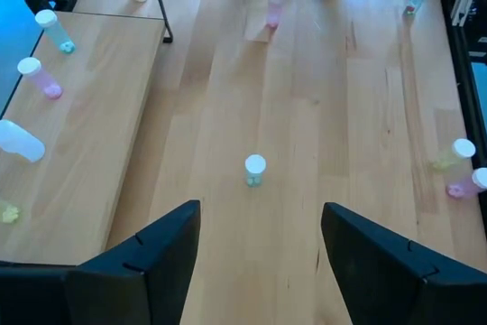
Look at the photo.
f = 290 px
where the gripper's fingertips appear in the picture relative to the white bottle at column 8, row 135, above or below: Below
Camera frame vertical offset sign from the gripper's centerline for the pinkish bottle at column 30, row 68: Up
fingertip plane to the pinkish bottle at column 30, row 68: 0.30 m
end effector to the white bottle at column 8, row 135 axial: 0.24 m
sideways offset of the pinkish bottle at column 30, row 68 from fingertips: 0.28 m to the left
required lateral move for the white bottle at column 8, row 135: Left
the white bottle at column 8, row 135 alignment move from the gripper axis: 0.29 m to the left and 0.03 m down
